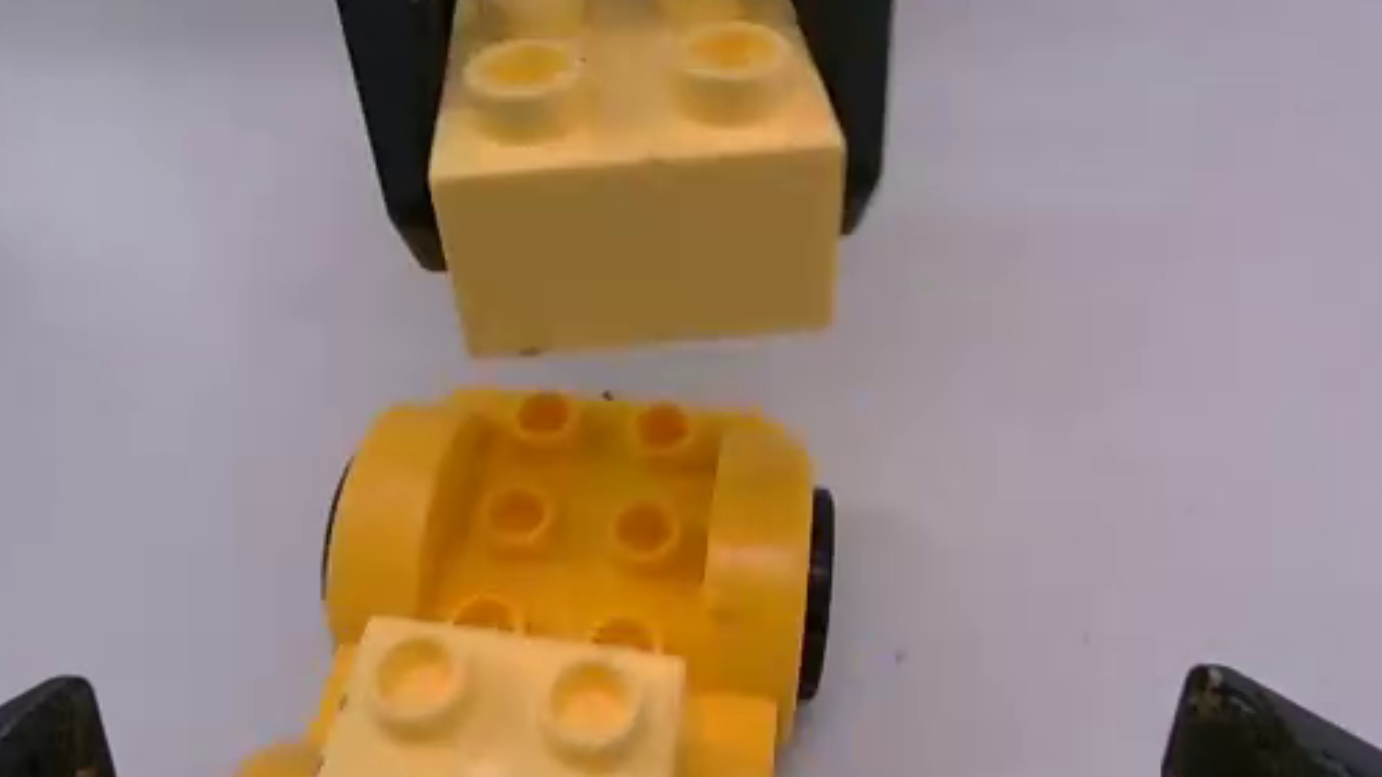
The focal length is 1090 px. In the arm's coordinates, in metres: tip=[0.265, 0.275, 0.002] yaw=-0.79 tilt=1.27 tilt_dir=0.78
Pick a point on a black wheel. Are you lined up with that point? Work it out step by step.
Black wheel: pixel (816, 612)
Where the gripper would land if lowered straight down: (641, 739)
Offset right in the picture ≈ 0.021 m
Offset up in the picture ≈ 0.026 m
Picture right, in the arm's axes = (cos(yaw), sin(yaw)) = (cos(-0.79), sin(-0.79)) = (0.704, -0.710)
Picture up, in the arm's axes = (-sin(yaw), cos(yaw)) = (0.710, 0.704)
Move = offset right * picture right + offset up * picture up = 0.021 * (0.704, -0.710) + 0.026 * (0.710, 0.704) = (0.033, 0.003) m
New position = tip + move = (0.265, 0.275) + (0.033, 0.003) = (0.298, 0.278) m
Distance to move = sqrt(0.033^2 + 0.003^2) = 0.033 m
Lined up (within 0.02 m)? 0.033 >= 0.02, so no
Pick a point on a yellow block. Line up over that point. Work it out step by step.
Yellow block: pixel (548, 515)
Where the gripper would land if lowered straight down: (641, 739)
Offset right in the picture ≈ -0.011 m
Offset up in the picture ≈ 0.033 m
Picture right, in the arm's axes = (cos(yaw), sin(yaw)) = (cos(-0.79), sin(-0.79)) = (0.704, -0.710)
Picture up, in the arm's axes = (-sin(yaw), cos(yaw)) = (0.710, 0.704)
Move = offset right * picture right + offset up * picture up = -0.011 * (0.704, -0.710) + 0.033 * (0.710, 0.704) = (0.016, 0.031) m
New position = tip + move = (0.265, 0.275) + (0.016, 0.031) = (0.281, 0.306) m
Distance to move = sqrt(0.016^2 + 0.031^2) = 0.035 m
Lined up before the move (within 0.02 m)? 0.035 >= 0.02, so no
